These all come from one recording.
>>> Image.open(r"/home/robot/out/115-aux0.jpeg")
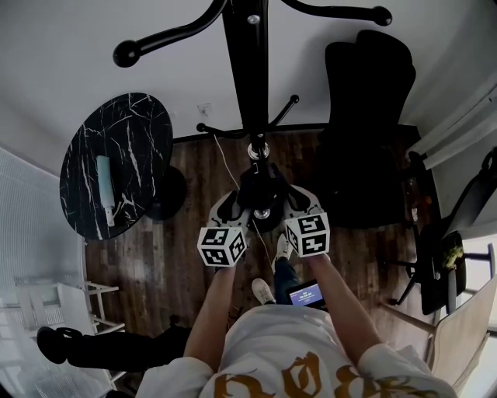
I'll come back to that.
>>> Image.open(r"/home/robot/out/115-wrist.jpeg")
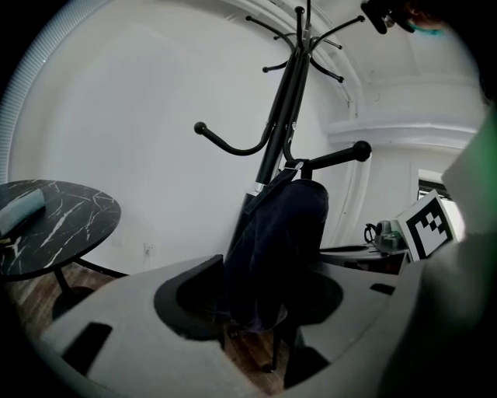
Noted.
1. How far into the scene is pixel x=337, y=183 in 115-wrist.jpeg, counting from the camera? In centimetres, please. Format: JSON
{"result_cm": 121.8}
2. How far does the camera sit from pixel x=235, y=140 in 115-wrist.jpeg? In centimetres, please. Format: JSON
{"result_cm": 76.4}
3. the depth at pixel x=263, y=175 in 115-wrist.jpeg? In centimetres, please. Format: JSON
{"result_cm": 19.1}
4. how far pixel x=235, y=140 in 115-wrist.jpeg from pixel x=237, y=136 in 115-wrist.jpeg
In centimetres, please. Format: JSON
{"result_cm": 3.4}
